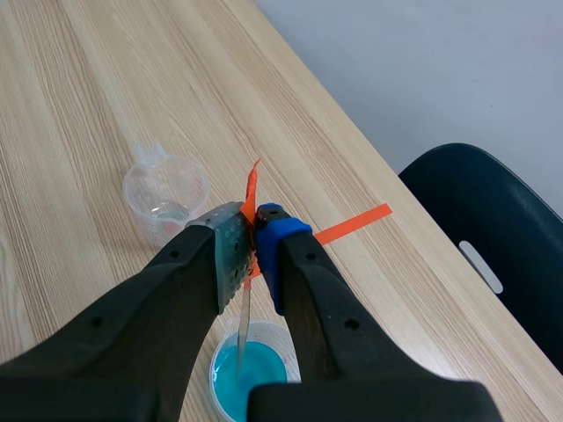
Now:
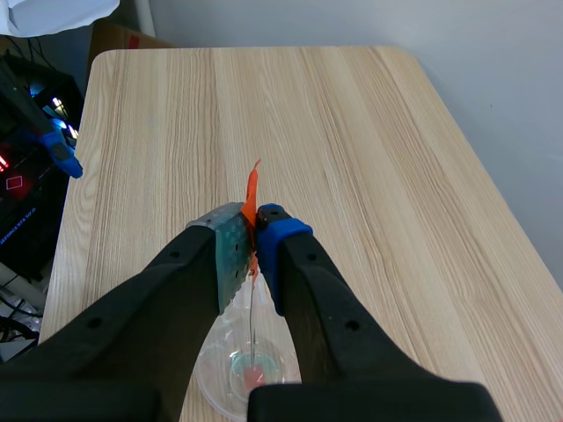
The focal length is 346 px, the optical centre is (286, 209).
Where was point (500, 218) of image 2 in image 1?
[326, 103]
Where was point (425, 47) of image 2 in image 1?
out of view
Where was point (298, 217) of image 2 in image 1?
[177, 120]
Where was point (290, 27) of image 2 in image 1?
out of view
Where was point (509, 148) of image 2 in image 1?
[333, 65]
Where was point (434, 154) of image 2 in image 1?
[273, 65]
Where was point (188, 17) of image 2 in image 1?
out of view
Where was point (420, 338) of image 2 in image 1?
[284, 182]
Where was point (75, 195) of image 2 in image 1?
out of view
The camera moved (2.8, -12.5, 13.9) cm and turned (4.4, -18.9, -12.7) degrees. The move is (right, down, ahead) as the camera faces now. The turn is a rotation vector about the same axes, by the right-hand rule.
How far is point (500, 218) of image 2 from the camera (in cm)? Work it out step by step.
Match in image 1: (326, 103)
Lens distortion: small
Corrected for the turn = (326, 103) rotated by (-4.4, 18.9, 12.7) degrees = (470, 147)
Disparity in y = 147 - 218 = -71 px
Pixels from centre = 147 - 209 = -62 px
Depth = (focal length × move down - pixels from centre × move ahead) / disparity = (346 × (-12.5) - (-62) × 13.9) / (-71) = (-4325 - (-861.8)) / (-71) = -3463.2 / (-71) = 48.8 cm
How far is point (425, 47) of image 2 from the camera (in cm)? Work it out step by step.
Match in image 1: out of view, so can't triangulate
Depth by eye ≈ 66.4 cm
